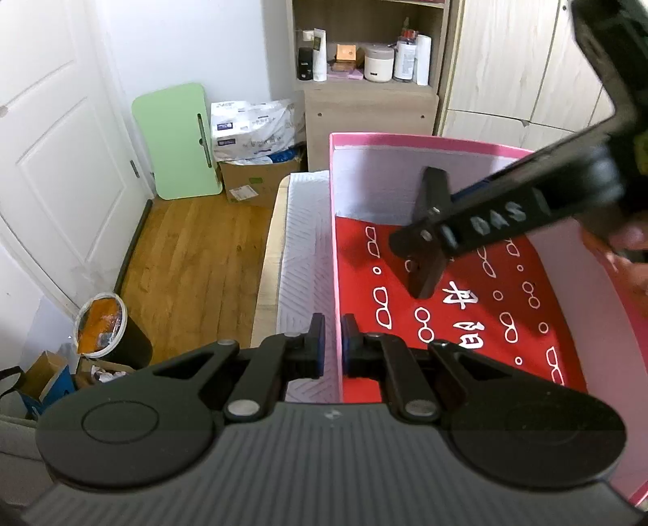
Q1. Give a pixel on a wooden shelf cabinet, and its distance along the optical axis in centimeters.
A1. column 371, row 105, 92.1 cm

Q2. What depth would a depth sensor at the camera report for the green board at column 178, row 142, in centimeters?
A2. 123.2

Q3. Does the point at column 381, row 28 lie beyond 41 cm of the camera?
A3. Yep.

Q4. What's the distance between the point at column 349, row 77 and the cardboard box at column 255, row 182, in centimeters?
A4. 60.2

